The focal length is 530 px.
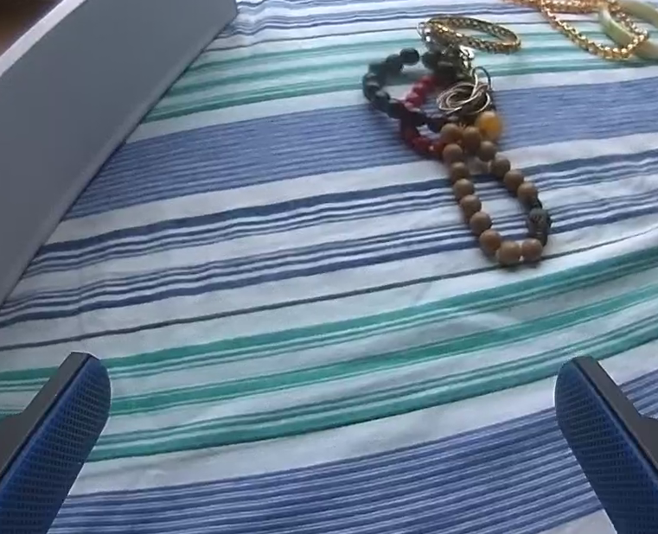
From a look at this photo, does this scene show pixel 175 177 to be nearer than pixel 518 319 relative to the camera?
No

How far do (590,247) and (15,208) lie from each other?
0.996 ft

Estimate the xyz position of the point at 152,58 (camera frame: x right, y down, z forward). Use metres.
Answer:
(-0.112, -0.129, 0.305)

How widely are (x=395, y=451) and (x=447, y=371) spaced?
0.143 ft

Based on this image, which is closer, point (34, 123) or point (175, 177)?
point (34, 123)

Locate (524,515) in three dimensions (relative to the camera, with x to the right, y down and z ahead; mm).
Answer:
(81, 106, 197)

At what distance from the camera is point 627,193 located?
28.0cm

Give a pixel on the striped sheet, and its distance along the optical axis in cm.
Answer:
(300,293), 25.6 cm

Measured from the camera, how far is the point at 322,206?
0.923ft

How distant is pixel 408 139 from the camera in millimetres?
302

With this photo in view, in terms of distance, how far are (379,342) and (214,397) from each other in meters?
0.08

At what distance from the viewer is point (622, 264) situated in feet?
0.83

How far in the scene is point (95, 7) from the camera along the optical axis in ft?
0.78

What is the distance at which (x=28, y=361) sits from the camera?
235 mm

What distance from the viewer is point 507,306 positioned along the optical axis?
0.25m

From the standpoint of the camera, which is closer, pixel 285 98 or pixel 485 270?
pixel 485 270

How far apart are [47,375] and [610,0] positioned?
485 mm

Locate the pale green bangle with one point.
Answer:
(646, 29)

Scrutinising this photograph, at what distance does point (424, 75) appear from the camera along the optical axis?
0.34 metres
